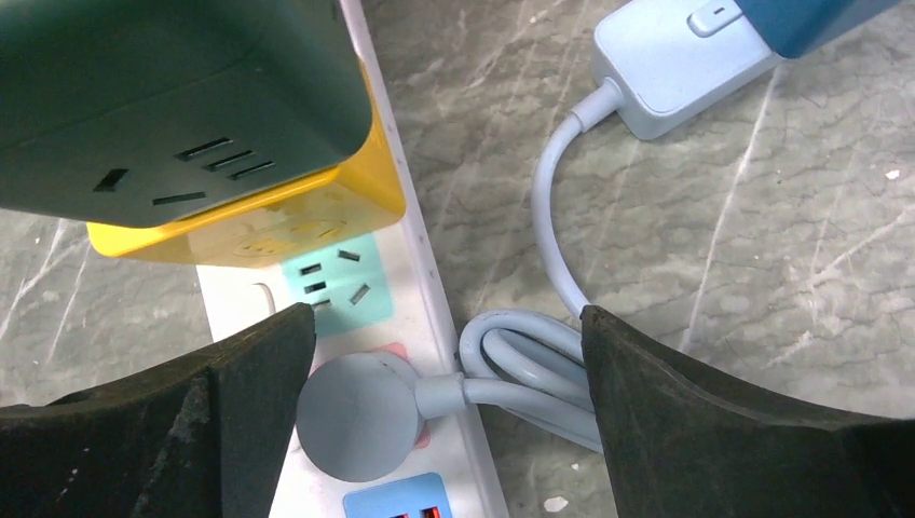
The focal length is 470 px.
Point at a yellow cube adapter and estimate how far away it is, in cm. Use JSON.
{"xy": [287, 229], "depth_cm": 12.9}
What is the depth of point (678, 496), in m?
0.082
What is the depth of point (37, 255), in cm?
22.2
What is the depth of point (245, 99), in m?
0.065
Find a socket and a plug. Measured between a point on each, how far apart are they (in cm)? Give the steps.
Socket: pixel (411, 496), depth ≈ 15.2 cm
Plug: pixel (681, 49), depth ≈ 16.0 cm
Offset across the image ≈ 17.6 cm
Depth offset = 16.0 - 15.2 = 0.8 cm
Straight-line distance = √(offset across the image² + depth offset²) = √(17.6² + 0.8²) = 17.6 cm
